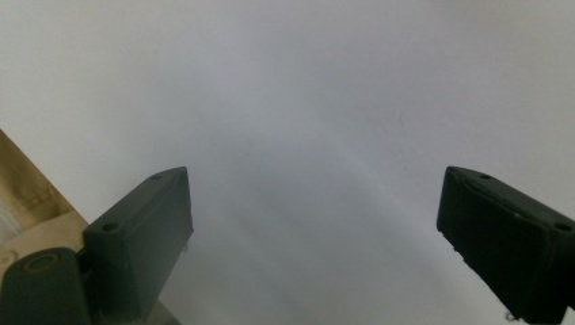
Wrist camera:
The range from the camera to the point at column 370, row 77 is 16.8cm.
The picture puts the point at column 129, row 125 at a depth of 17.8cm.
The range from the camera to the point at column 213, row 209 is 18.3cm.
